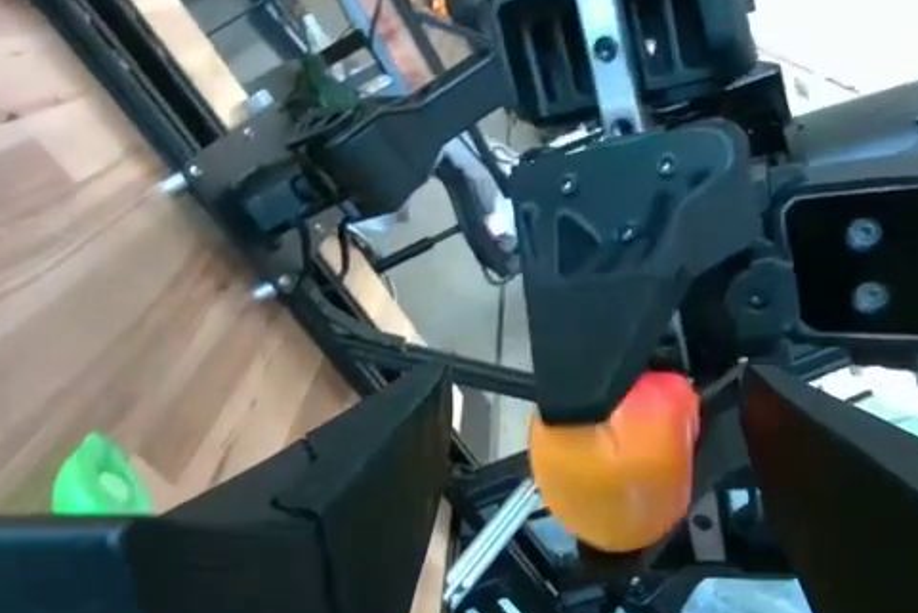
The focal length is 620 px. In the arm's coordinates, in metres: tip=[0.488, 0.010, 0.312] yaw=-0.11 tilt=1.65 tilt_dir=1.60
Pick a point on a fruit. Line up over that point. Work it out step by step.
Fruit: at (621, 457)
Where the gripper would land: (595, 393)
Offset right in the image ≈ 0.008 m
Offset up in the image ≈ -0.010 m
Image right, in the arm's axes = (cos(yaw), sin(yaw)) = (cos(-0.11), sin(-0.11)) = (0.994, -0.110)
Image up, in the arm's axes = (-sin(yaw), cos(yaw)) = (0.110, 0.994)
Move = offset right × image right + offset up × image up = 0.008 × (0.994, -0.110) + (-0.010) × (0.110, 0.994) = (0.007, -0.011) m
New position = tip + move = (0.488, 0.010) + (0.007, -0.011) = (0.495, -0.001) m
Distance to move = √(0.007² + (-0.011)²) = 0.013 m
Lined up before moving (within 0.02 m)? 0.013 < 0.02, so yes
